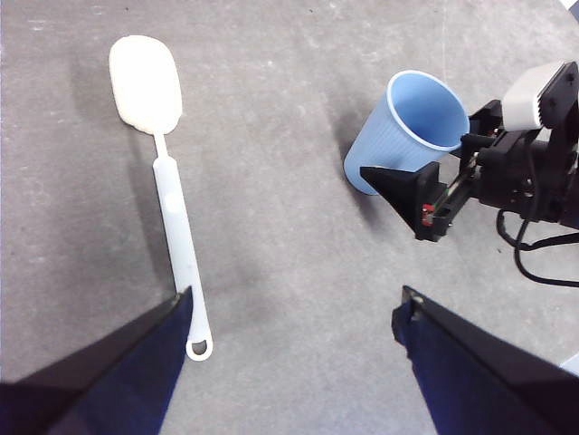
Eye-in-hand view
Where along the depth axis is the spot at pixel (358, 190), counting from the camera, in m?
0.436 metres
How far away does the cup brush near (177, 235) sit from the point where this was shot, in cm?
32.8 centimetres
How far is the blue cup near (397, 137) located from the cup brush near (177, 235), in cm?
20.0 centimetres
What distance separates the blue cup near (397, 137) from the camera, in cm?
35.1 centimetres
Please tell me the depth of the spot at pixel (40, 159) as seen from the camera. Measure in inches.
13.2 inches
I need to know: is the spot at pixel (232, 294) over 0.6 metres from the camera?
no
